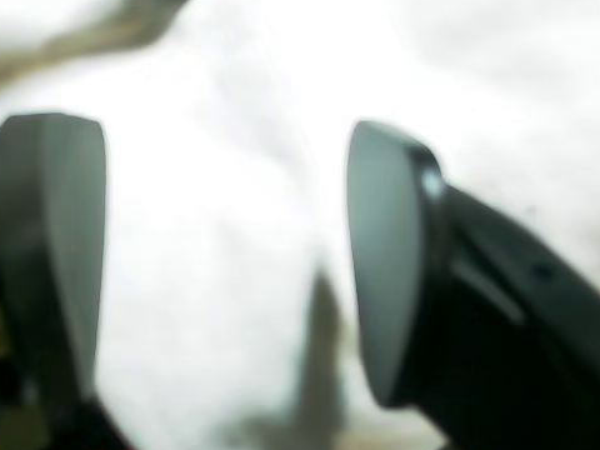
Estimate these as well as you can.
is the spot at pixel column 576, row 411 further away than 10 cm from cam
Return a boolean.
false
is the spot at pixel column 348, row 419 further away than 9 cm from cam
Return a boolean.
true
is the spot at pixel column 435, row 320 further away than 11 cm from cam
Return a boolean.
false
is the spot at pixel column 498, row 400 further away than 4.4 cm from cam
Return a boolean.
true
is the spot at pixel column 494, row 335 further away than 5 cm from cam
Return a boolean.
true
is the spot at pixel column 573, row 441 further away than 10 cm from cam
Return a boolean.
false
